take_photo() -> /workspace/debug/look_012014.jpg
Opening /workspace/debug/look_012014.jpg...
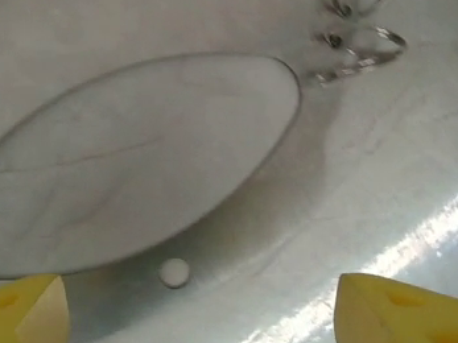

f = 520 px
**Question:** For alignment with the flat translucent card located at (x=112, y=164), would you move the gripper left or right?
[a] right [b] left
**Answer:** b

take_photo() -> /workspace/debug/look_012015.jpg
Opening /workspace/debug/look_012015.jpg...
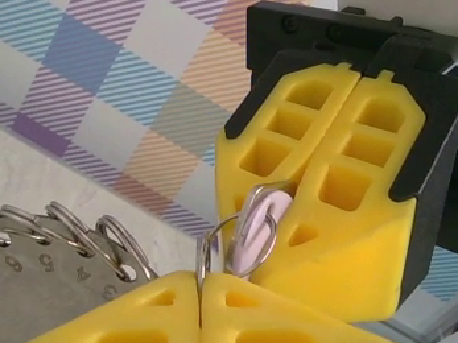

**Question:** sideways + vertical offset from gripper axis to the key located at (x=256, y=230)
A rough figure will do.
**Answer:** right: 11 mm; up: 3 mm

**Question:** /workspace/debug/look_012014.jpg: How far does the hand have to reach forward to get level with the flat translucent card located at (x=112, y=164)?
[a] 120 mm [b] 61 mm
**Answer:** b

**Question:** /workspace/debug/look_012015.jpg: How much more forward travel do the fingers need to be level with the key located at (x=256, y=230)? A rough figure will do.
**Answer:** 16 mm

